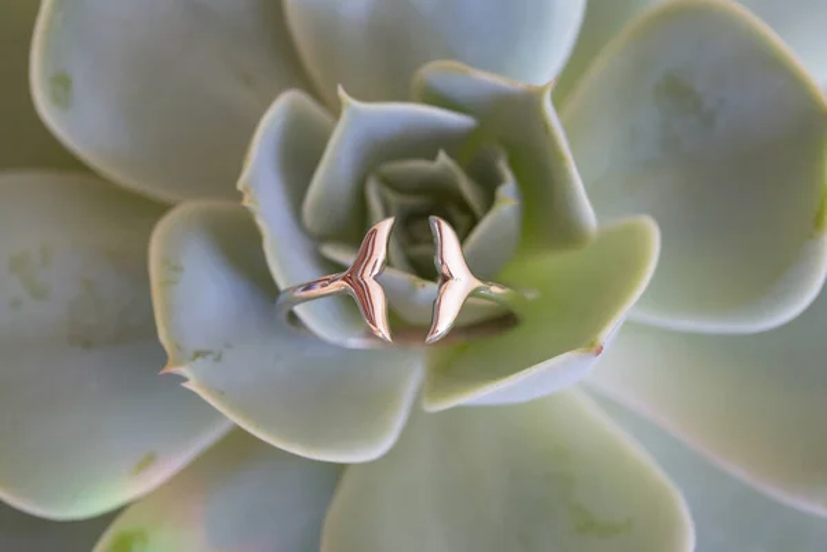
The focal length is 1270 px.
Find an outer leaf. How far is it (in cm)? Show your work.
Pixel: (266, 344)
Edges: (153, 239), (382, 451)
Size in pixels = sqrt((382 - 153)^2 + (451 - 239)^2) = 312 px
Physical size ≈ 2.6 cm
Distance = focal length * physical size / size in pixels = 1270 * 2.6 / 312 = 10.6 cm
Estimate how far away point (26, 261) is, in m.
0.11
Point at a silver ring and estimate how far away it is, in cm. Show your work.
Pixel: (378, 302)
Edges: (284, 289), (529, 297)
Size in pixels = sqrt((529 - 284)^2 + (297 - 289)^2) = 245 px
Physical size ≈ 1.9 cm
Distance = focal length * physical size / size in pixels = 1270 * 1.9 / 245 = 9.8 cm
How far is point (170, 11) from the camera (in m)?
0.11
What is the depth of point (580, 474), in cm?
10.7
